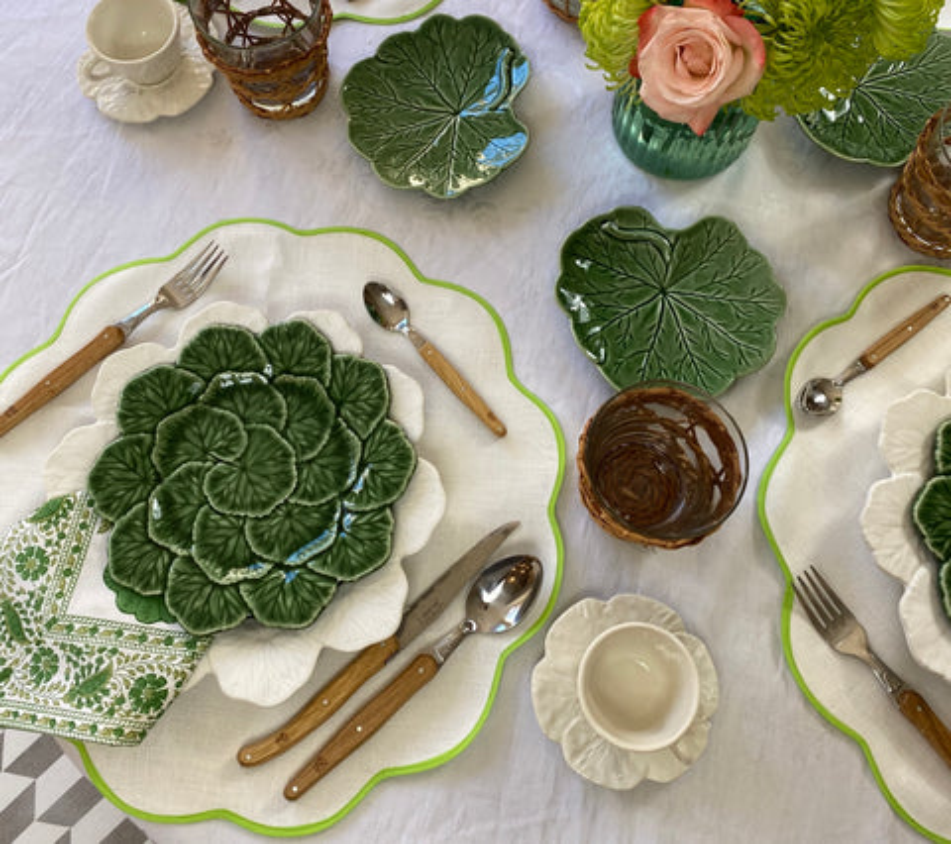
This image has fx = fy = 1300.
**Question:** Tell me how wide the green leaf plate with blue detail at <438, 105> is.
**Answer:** 13.5 centimeters

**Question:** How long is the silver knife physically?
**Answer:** 22.9 centimeters

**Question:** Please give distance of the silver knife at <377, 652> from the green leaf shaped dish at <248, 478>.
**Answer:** 13.7 centimeters

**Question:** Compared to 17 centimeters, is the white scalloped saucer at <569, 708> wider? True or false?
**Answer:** False

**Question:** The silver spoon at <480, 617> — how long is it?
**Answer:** 21.9 centimeters

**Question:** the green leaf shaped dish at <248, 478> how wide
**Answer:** 21.8 centimeters

